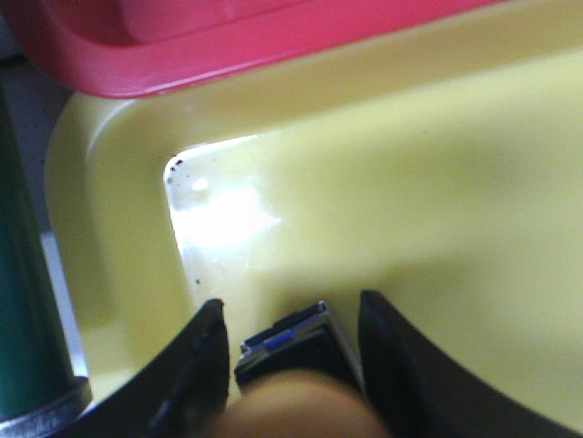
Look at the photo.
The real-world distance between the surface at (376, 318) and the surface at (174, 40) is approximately 92 mm.
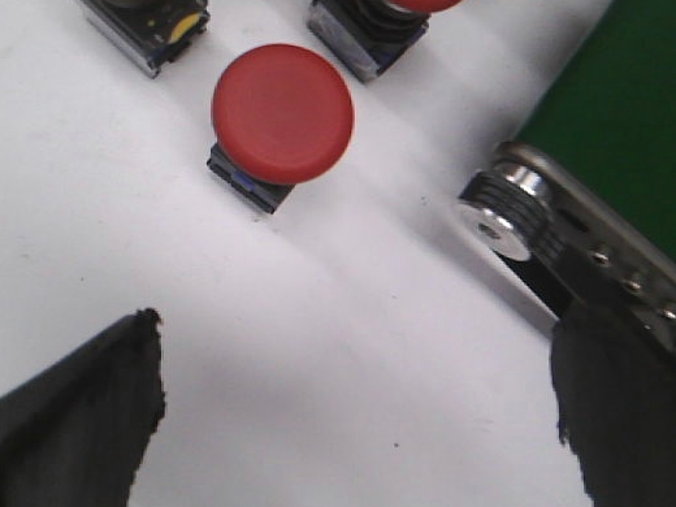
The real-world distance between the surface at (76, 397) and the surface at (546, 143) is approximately 148 mm.
